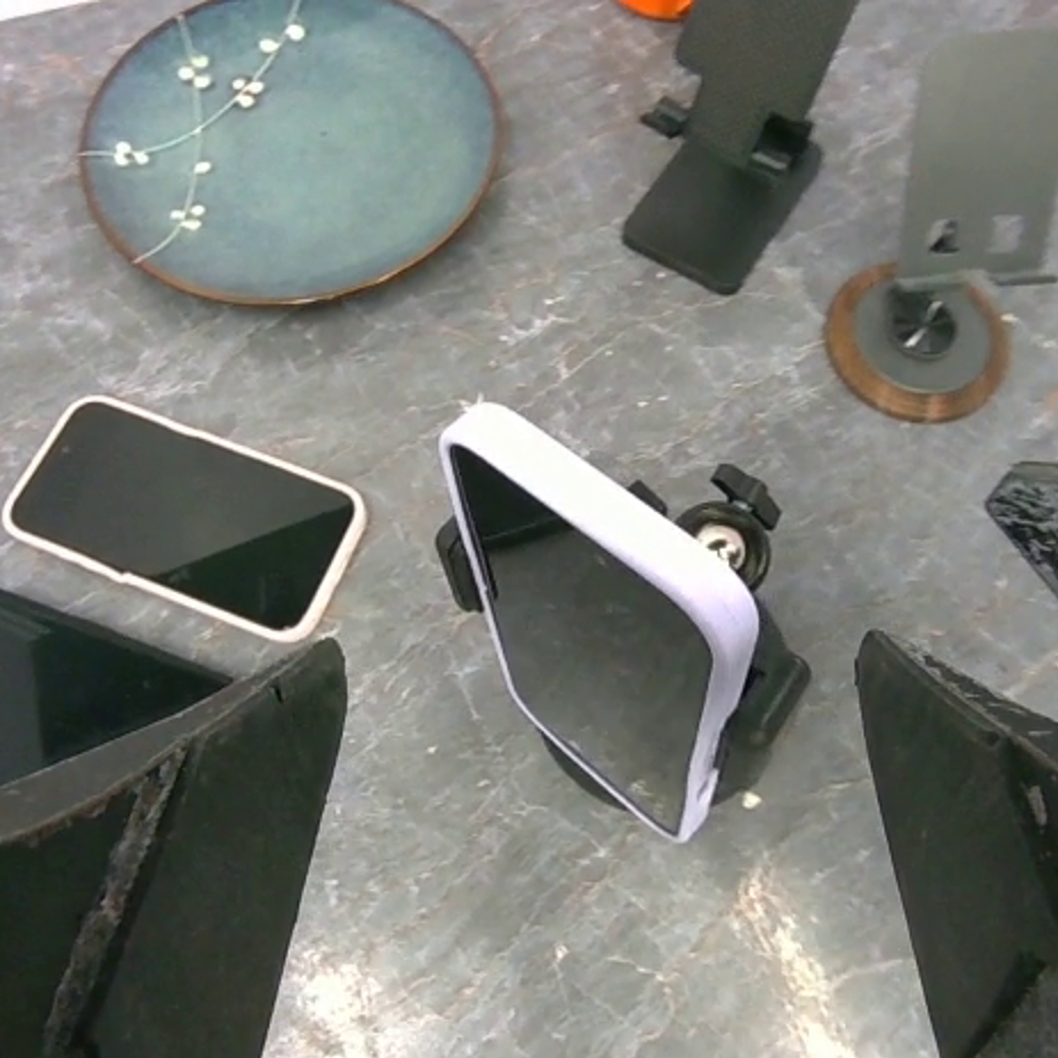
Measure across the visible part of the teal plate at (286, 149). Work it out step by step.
Actual size ≈ 20.9 cm
Opposite edges: (81, 151), (497, 151)
Size in the image = 497 − 81 = 416 px
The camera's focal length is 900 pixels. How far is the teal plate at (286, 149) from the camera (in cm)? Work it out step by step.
Depth = focal length × actual size / size in the image = 900 × 20.9 / 416 = 45.2 cm
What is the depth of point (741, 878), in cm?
36.5
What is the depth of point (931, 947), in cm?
11.8
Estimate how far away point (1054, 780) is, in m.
0.086
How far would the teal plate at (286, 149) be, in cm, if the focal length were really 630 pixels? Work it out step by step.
Depth = focal length × actual size / size in the image = 630 × 20.9 / 416 = 31.7 cm
